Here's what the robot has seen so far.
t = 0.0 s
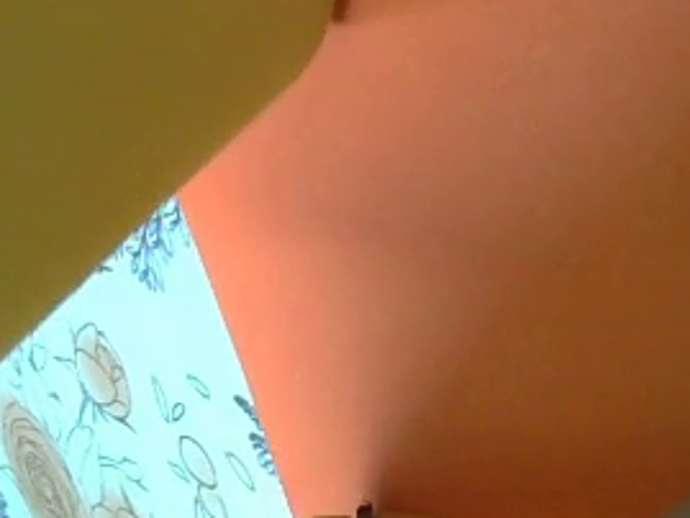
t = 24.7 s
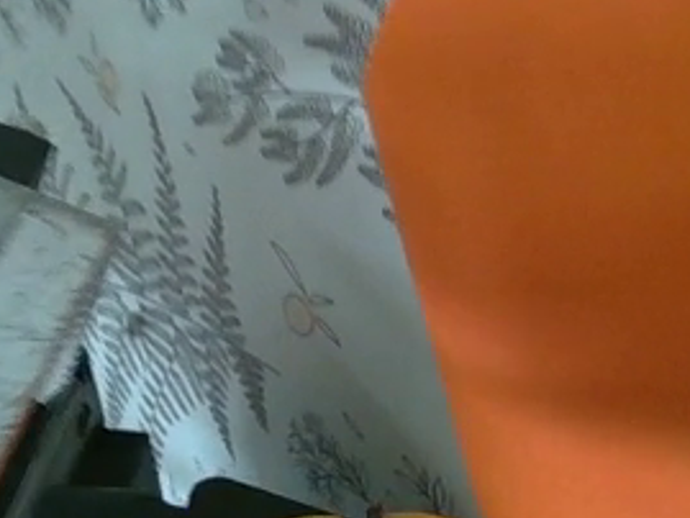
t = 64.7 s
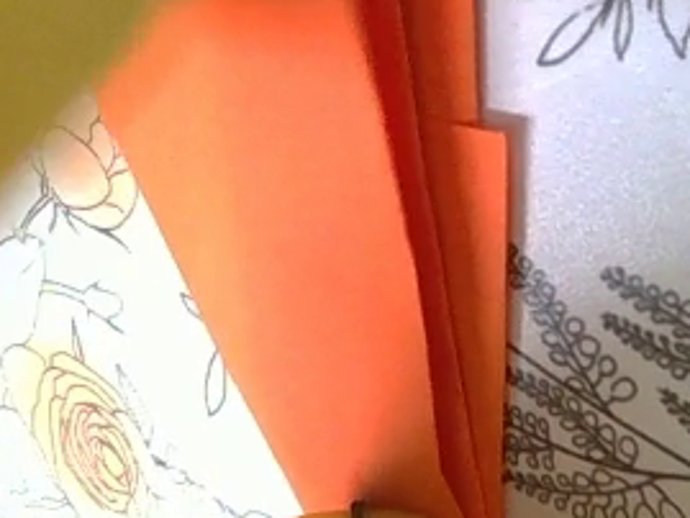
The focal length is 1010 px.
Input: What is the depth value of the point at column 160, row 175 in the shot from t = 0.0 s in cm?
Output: approximately 6 centimetres
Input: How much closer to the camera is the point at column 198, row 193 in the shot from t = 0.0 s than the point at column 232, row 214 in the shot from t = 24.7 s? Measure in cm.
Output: 8 centimetres
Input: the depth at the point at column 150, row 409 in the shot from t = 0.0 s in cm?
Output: approximately 15 centimetres
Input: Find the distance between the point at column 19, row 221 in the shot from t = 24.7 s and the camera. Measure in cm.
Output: approximately 10 centimetres
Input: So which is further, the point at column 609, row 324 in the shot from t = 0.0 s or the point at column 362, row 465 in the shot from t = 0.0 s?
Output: the point at column 362, row 465 in the shot from t = 0.0 s
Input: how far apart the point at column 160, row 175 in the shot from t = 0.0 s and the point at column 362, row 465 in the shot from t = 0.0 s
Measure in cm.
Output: approximately 5 centimetres
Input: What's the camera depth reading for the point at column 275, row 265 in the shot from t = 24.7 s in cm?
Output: approximately 18 centimetres
